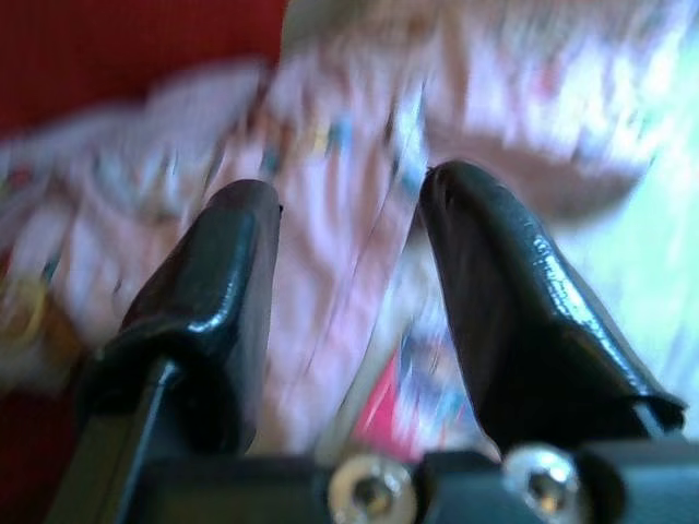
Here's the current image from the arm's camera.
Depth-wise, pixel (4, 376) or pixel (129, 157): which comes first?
pixel (4, 376)
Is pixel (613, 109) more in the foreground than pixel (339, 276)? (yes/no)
no
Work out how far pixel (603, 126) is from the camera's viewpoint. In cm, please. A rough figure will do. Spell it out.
sixty-six centimetres
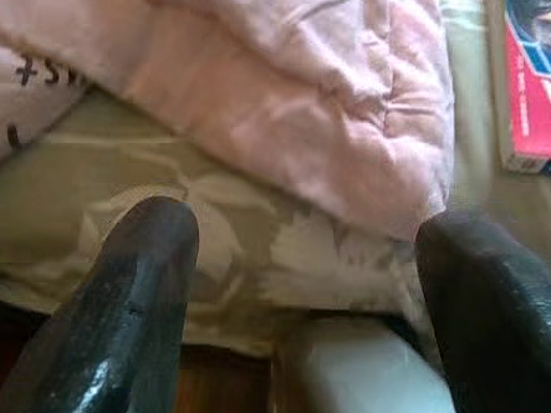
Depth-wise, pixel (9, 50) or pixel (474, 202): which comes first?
pixel (9, 50)
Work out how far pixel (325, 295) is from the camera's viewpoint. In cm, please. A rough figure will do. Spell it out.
twenty-eight centimetres
